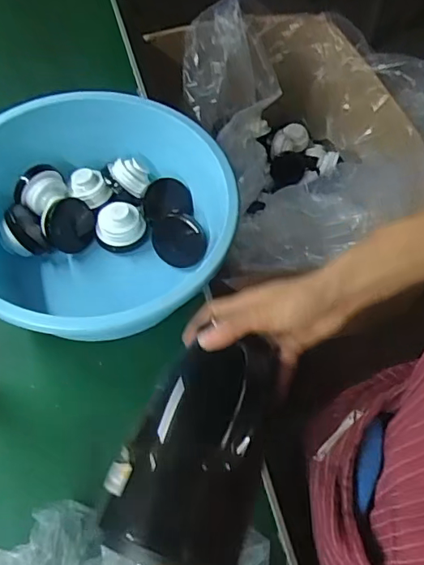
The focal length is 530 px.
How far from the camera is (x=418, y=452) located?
37.5cm

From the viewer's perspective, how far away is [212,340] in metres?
0.476

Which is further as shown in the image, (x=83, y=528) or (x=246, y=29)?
(x=246, y=29)

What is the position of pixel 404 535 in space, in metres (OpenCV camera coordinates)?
(0.142, 0.187, 0.386)

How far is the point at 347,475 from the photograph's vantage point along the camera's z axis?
1.536 feet

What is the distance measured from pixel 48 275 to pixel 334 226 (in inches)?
16.23

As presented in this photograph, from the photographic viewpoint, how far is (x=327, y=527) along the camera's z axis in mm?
456

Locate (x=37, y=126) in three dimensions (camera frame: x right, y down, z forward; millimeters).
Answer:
(-237, -212, 731)

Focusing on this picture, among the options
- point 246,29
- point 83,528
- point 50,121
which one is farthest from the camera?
point 246,29

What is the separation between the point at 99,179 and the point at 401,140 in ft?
1.718

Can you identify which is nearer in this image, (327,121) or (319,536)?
(319,536)

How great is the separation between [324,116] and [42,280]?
0.725 meters

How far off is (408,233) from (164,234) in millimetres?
401

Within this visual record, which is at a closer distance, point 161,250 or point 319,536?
point 319,536

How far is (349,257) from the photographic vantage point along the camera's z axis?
46.4 cm

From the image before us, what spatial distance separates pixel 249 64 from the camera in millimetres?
1083

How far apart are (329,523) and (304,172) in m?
0.886

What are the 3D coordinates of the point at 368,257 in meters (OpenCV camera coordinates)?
(0.133, -0.021, 0.459)

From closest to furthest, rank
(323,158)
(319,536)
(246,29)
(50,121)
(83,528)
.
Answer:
(319,536) → (83,528) → (50,121) → (246,29) → (323,158)

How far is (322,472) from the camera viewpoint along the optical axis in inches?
18.88

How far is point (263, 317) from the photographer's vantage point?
0.474m

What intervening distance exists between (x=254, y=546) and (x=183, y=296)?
280 millimetres

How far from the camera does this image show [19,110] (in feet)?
2.318
